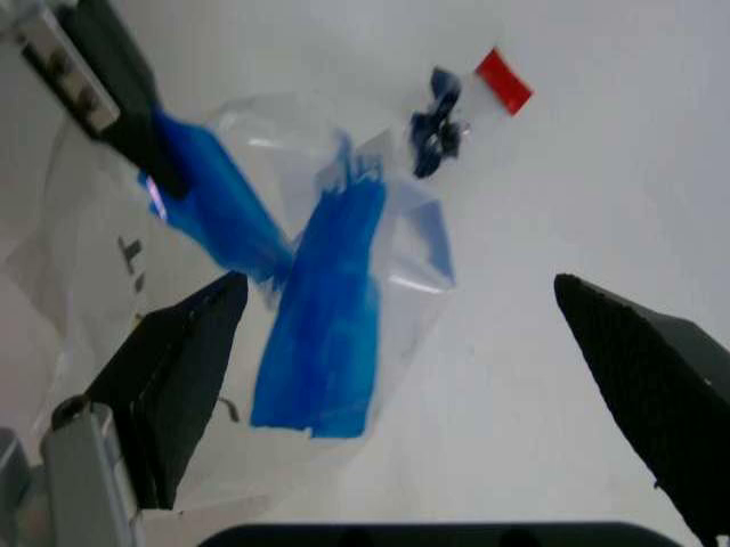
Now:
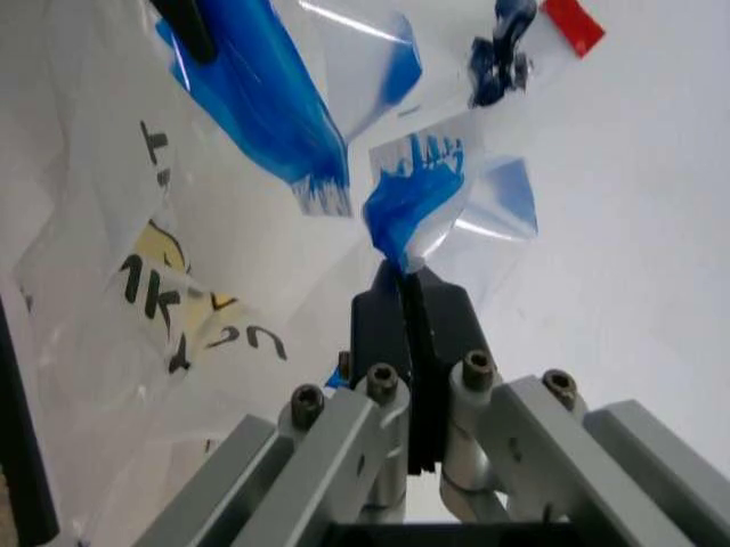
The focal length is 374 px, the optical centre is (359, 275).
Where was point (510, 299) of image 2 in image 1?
[462, 338]
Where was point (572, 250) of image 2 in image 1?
[514, 290]
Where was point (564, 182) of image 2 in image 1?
[504, 229]
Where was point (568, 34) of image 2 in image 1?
[501, 95]
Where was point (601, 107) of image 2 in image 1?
[533, 159]
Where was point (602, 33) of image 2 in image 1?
[530, 93]
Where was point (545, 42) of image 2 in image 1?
[481, 104]
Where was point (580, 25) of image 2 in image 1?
[510, 87]
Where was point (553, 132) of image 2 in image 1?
[493, 184]
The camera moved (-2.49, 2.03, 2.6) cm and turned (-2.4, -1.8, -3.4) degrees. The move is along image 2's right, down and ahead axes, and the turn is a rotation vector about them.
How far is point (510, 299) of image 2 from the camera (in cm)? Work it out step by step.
Same point in image 1: (462, 338)
Lens distortion: small, but non-square pixels can throw off triangulation
Estimated depth: about 31.1 cm
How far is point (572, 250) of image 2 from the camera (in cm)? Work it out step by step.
Same point in image 1: (514, 290)
Lens distortion: small
With the camera's turn undone = (514, 290) rotated by (2.4, 1.8, 3.4) degrees = (527, 284)
Shift in x = 527 - 572 = -45 px
Pixels from centre = 527 - 359 = 168 px
Depth = (focal length * move right - pixels from centre * move ahead) / shift = (374 * (-2.49) - 168 * 2.6) / (-45) = (-931.26 - 436.8) / (-45) = -1368.06 / (-45) = 30.4 cm
